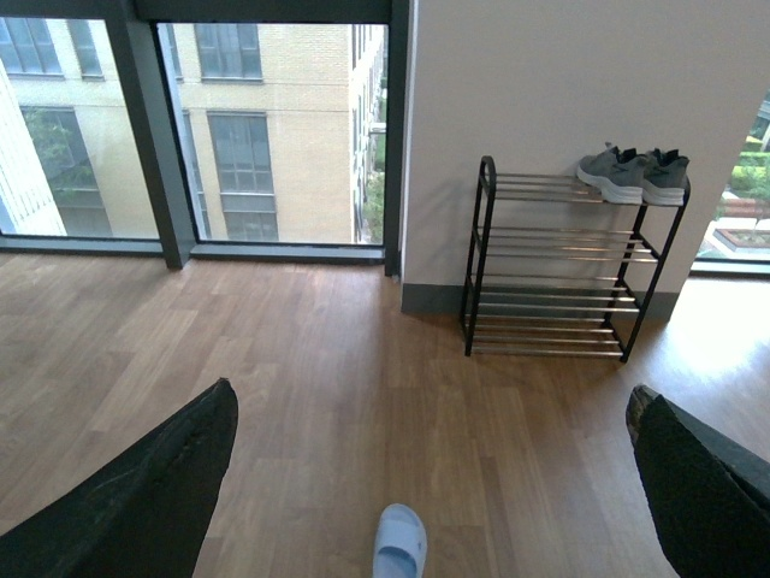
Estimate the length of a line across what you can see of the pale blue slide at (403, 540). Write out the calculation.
True span ≈ 8.7 cm
Opposite edges: (375, 540), (426, 540)
Span in pixels = 426 - 375 = 51 px
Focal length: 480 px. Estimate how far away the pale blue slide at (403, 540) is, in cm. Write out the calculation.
Distance = focal length * true span / span in pixels = 480 * 8.7 / 51 = 81.9 cm
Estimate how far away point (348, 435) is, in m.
1.069
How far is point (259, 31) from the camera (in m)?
1.559
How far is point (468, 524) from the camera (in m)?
0.893
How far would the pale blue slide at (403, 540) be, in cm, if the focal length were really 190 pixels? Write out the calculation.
Distance = focal length * true span / span in pixels = 190 * 8.7 / 51 = 32.4 cm
